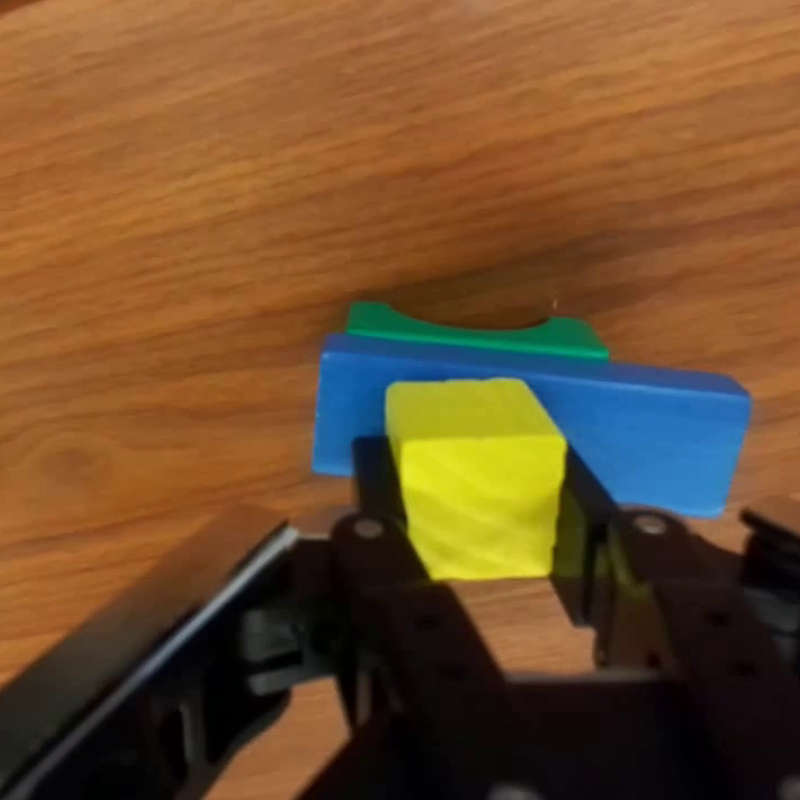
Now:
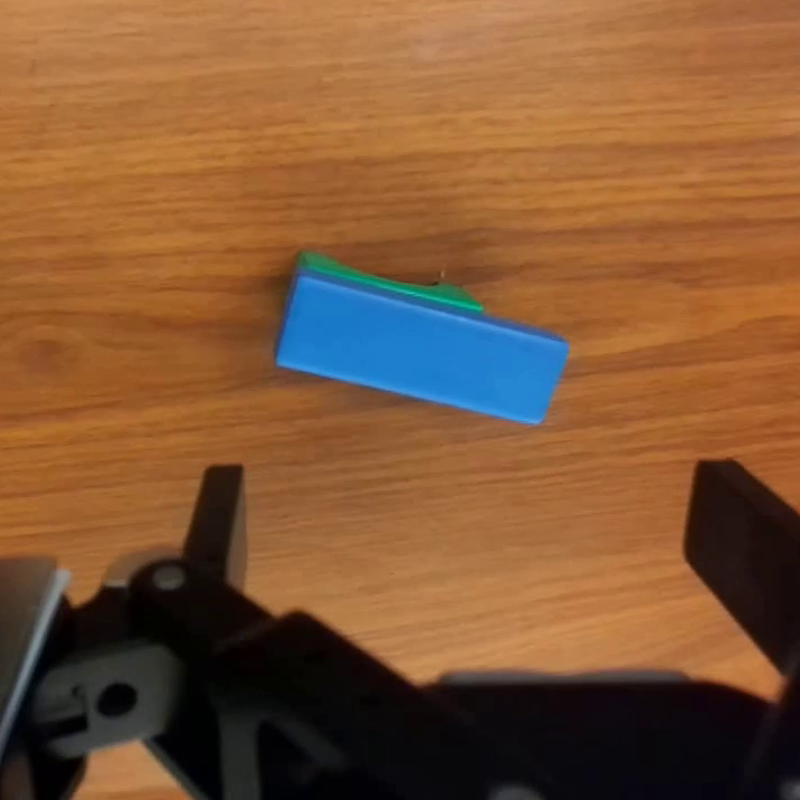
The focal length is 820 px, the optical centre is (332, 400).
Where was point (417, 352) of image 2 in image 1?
hidden
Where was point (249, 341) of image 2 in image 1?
[307, 424]
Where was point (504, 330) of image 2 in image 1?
[641, 389]
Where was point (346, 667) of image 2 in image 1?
on the gripper
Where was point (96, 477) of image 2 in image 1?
hidden
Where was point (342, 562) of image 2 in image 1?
hidden
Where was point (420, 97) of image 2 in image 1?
[484, 67]
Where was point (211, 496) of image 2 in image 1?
on the gripper
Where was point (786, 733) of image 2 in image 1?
on the gripper
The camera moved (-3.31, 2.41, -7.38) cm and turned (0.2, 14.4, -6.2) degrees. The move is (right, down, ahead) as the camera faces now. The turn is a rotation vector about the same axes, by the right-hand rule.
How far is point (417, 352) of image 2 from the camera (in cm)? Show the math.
Same point in image 1: hidden, so can't triangulate
Depth ~ 24.8 cm
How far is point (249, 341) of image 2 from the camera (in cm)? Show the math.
Same point in image 1: (307, 424)
Lens distortion: small
Corrected for the turn = (307, 424) rotated by (-0.2, -14.4, 6.2) degrees = (92, 413)
Parallax in x = 92 - 249 = -157 px
Pixels from centre = 92 - 332 = -240 px
Depth = (focal length * move right - pixels from centre * move ahead) / parallax = (820 * (-3.31) - (-240) * (-7.38)) / (-157) = (-2714.2 - 1771.2) / (-157) = -4485.4 / (-157) = 28.6 cm
